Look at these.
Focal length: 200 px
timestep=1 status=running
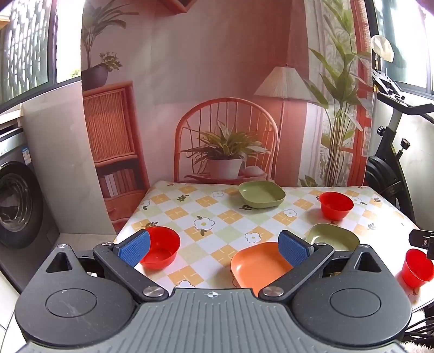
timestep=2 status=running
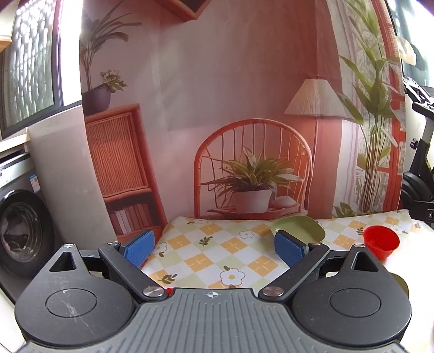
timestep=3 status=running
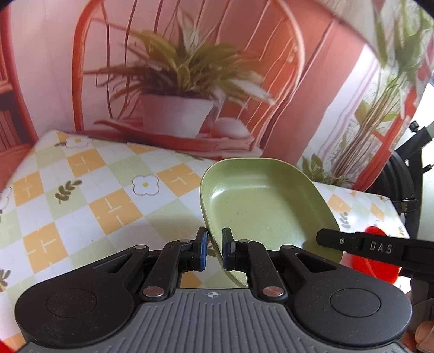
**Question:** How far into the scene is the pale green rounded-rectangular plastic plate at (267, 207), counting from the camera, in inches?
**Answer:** roughly 8.3 inches

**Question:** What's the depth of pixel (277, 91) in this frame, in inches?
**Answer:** roughly 14.0 inches

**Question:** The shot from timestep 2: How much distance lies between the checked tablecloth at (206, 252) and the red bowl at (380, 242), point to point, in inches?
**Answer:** roughly 20.1 inches

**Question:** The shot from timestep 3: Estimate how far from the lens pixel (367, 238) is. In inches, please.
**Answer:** roughly 4.6 inches

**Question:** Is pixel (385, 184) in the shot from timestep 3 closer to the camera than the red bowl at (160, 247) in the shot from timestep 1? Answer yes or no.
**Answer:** no

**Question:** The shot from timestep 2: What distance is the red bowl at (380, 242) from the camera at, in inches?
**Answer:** roughly 16.2 inches

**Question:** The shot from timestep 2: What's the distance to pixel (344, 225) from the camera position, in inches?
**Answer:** roughly 21.4 inches

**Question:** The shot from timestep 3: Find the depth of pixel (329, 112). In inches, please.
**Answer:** roughly 15.8 inches

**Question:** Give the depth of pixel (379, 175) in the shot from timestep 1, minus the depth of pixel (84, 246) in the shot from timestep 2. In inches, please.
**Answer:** -12.4 inches

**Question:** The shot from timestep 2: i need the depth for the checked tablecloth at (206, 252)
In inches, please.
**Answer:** roughly 20.7 inches

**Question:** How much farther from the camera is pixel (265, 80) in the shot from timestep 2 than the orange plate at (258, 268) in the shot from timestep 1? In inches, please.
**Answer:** 5.0 inches

